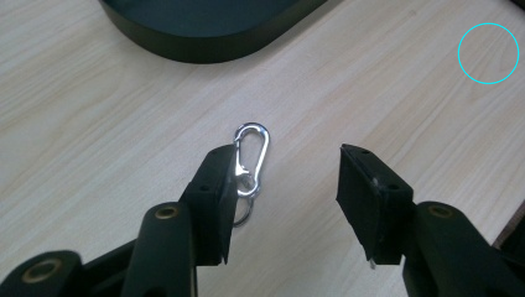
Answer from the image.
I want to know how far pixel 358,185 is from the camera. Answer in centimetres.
roughly 8.5 cm

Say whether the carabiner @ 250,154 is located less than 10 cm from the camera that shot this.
no

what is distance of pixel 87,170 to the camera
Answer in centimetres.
roughly 15.8 cm

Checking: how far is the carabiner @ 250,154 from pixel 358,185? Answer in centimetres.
roughly 9.6 cm

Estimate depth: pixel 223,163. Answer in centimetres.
roughly 8.9 cm

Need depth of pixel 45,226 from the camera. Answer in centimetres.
roughly 14.9 cm

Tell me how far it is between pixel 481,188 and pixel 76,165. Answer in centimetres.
roughly 26.5 cm

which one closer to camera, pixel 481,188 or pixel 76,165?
pixel 76,165

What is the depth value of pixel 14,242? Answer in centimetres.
roughly 14.6 cm

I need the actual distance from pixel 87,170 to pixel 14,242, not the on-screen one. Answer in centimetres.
roughly 5.1 cm

